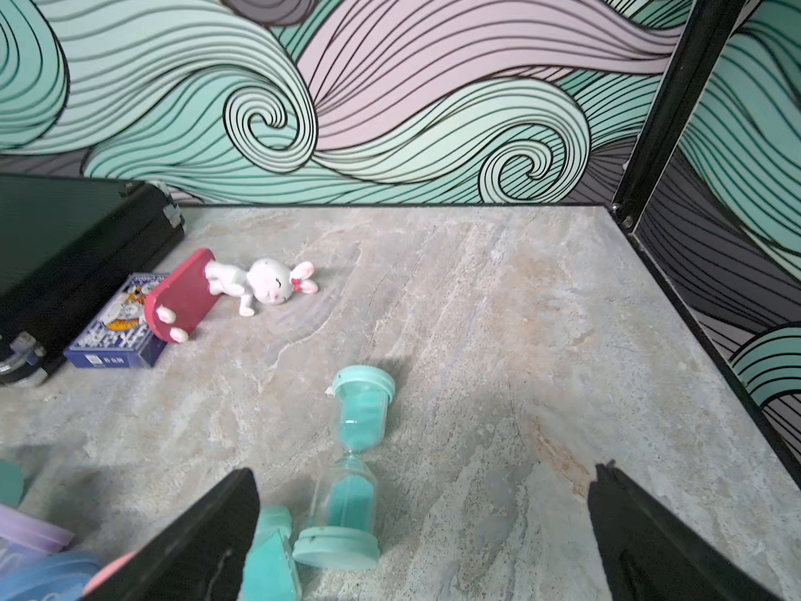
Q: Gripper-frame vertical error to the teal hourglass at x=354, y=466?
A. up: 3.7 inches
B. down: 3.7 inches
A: B. down: 3.7 inches
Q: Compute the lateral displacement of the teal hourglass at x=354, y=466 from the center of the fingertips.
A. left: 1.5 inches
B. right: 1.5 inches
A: A. left: 1.5 inches
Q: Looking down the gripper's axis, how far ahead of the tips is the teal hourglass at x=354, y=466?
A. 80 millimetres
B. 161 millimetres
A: A. 80 millimetres
